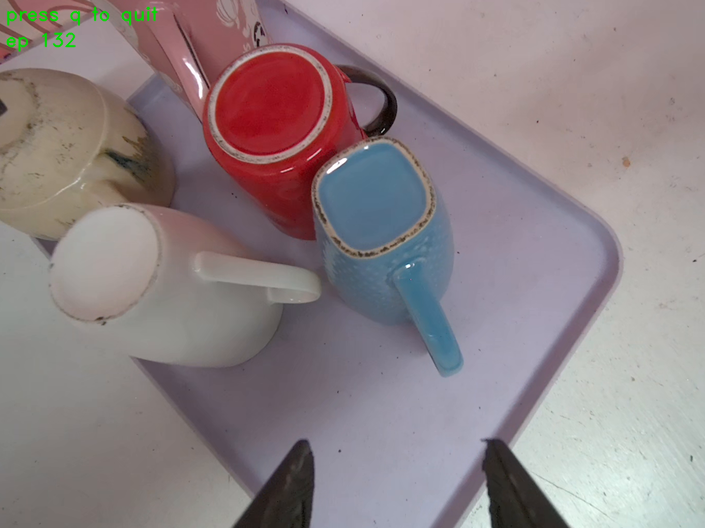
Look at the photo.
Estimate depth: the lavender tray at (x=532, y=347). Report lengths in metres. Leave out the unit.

0.228

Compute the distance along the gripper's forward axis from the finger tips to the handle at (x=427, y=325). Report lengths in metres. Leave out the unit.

0.074

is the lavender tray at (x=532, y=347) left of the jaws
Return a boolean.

False

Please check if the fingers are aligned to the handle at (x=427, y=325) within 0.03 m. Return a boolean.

True

